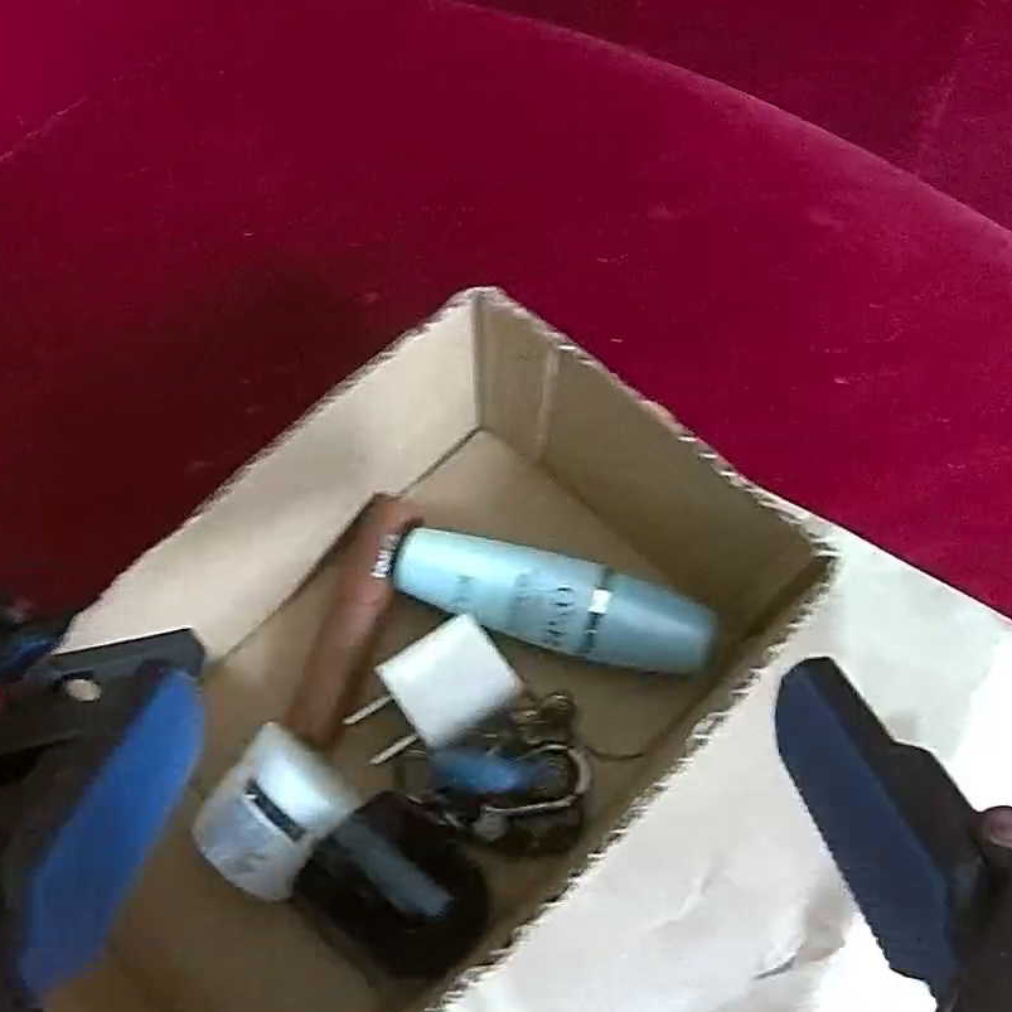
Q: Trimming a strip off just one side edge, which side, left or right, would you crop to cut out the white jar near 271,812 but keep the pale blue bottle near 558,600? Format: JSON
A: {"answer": "left"}
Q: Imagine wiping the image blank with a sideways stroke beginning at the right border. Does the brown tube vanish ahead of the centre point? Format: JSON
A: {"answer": "no"}
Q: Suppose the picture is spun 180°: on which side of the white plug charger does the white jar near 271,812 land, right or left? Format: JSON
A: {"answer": "right"}
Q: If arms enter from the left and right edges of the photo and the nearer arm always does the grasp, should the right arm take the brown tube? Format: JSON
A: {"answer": "no"}
